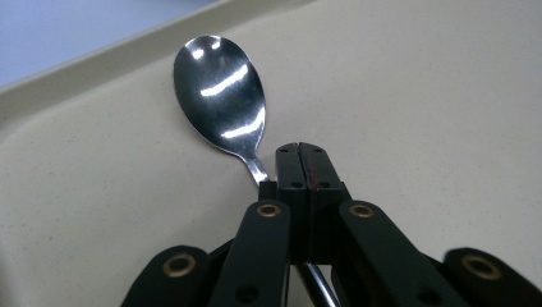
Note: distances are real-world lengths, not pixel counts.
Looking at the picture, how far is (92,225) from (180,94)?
2.41 inches

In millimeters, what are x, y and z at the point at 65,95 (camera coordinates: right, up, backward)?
(-90, 26, -121)

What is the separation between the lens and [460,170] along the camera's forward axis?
0.127 meters

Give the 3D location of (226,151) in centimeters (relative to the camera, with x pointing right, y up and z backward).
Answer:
(-1.8, 0.1, -11.2)

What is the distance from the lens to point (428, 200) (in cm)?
12.0

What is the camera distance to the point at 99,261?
0.101 meters

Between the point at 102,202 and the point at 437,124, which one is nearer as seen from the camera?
the point at 102,202

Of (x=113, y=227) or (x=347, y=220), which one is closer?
(x=347, y=220)

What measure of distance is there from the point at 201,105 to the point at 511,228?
138 mm

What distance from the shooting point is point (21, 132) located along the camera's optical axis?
0.115m

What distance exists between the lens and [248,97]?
0.331 feet

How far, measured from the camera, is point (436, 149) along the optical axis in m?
0.130

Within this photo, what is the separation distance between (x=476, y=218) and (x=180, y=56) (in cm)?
13.7

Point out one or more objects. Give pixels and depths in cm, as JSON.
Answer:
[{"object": "steel spoon", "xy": [220, 90], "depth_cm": 9.9}]

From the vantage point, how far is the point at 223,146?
108mm

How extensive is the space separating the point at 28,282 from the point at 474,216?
17.4 centimetres

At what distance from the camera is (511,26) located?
169mm

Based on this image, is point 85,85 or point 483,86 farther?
point 483,86
